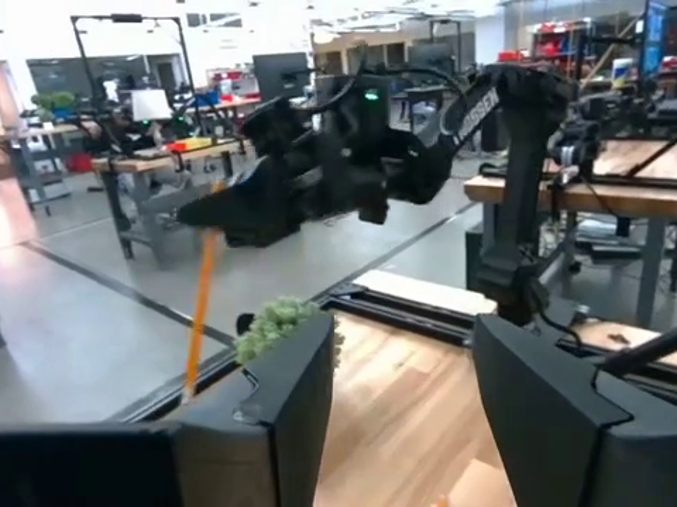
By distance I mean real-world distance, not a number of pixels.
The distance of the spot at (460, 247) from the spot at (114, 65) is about 13.2 ft.
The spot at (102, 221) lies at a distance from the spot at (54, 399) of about 11.2 ft.
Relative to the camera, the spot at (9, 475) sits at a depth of 0.1 ft.
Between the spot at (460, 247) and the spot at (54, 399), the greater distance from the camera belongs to the spot at (460, 247).
